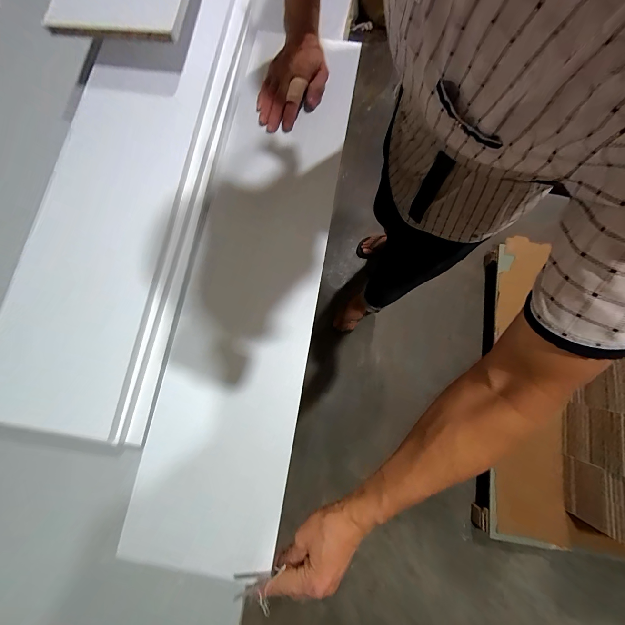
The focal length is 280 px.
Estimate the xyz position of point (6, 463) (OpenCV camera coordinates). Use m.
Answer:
(-0.432, 0.213, 0.396)

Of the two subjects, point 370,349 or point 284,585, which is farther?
point 370,349

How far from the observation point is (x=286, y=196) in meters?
0.45

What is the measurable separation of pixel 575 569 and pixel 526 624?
0.32 m

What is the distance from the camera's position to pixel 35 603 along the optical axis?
35.8cm

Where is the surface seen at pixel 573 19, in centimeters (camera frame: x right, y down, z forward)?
(13.5, -15.1, 13.9)

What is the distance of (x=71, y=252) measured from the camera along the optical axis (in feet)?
1.58

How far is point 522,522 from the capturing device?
1074mm

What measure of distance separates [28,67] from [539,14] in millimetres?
1057

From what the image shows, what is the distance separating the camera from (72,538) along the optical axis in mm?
393

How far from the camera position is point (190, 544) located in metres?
0.36

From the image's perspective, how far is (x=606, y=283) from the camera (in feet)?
0.55

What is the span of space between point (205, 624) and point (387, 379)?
110.4 cm

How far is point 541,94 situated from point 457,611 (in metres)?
1.73

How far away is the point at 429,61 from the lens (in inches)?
9.01

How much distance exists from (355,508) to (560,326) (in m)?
0.28

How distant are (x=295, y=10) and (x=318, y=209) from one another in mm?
307

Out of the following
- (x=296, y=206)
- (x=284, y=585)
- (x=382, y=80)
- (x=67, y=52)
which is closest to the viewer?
(x=284, y=585)

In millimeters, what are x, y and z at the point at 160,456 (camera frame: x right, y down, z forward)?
(-204, 194, 375)

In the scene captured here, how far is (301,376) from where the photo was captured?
0.39m

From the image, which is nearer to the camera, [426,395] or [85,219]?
[85,219]

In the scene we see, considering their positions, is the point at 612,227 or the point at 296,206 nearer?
the point at 612,227

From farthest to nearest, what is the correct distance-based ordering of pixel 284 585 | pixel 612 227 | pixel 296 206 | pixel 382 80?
pixel 382 80, pixel 296 206, pixel 284 585, pixel 612 227
